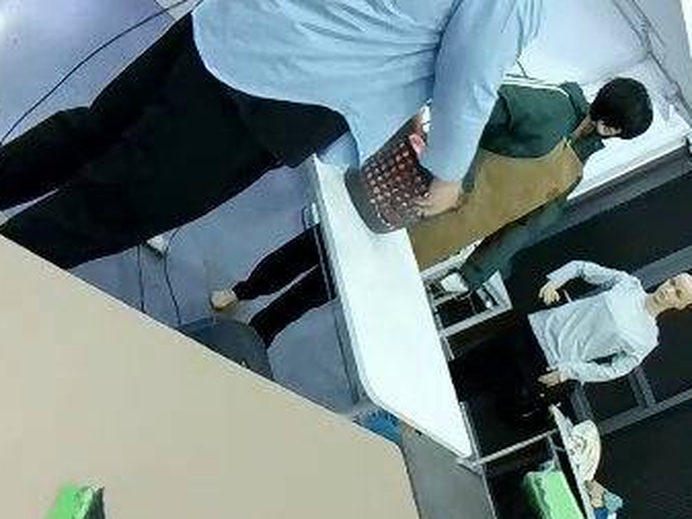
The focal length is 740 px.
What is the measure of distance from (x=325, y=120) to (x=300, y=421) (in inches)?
19.52

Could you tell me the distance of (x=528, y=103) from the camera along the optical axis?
7.358 ft

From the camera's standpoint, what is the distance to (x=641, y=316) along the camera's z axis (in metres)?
3.199

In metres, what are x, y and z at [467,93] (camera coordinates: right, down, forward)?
(0.198, -0.271, 1.184)

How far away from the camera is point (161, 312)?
2334 mm

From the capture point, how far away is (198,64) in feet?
3.884

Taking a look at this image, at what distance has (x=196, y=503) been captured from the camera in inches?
27.78

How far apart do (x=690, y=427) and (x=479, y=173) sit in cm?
322.9

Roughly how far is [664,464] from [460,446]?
3474 mm

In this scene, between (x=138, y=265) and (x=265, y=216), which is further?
(x=265, y=216)

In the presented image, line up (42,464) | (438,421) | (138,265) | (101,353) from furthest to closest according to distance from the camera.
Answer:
(138,265) → (438,421) → (101,353) → (42,464)

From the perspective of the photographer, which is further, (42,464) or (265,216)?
(265,216)

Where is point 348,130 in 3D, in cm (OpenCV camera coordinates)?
(0.4, -21.7, 123.5)

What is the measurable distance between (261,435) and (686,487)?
4.364 meters

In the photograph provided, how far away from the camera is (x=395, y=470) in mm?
1220

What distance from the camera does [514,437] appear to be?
15.484 ft

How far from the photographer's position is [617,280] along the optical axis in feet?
10.880

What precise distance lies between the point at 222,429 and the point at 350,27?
2.131 feet

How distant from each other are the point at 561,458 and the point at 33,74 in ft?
12.115

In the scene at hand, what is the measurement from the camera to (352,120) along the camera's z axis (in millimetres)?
1211

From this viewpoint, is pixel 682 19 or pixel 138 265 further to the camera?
pixel 682 19

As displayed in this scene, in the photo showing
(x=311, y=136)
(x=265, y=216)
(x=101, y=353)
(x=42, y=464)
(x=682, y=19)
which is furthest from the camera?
(x=682, y=19)

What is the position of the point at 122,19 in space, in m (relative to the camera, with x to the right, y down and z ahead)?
(-0.944, -1.032, 2.968)
